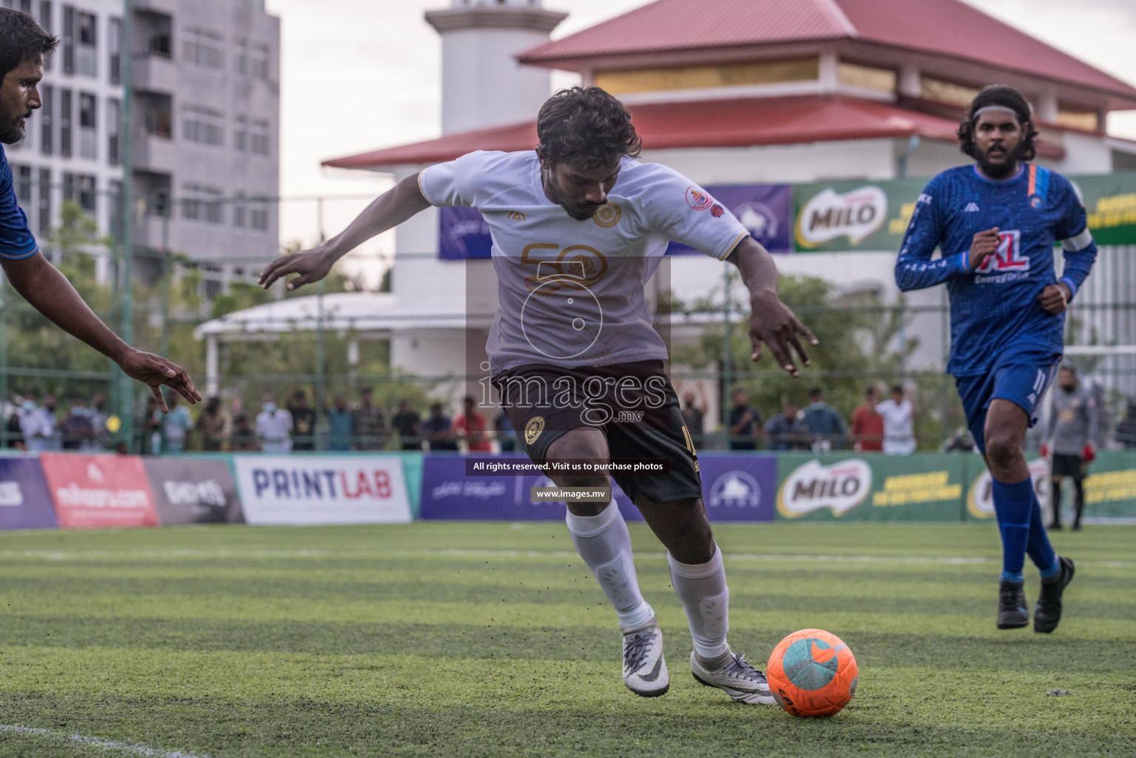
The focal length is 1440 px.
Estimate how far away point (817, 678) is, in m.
4.500
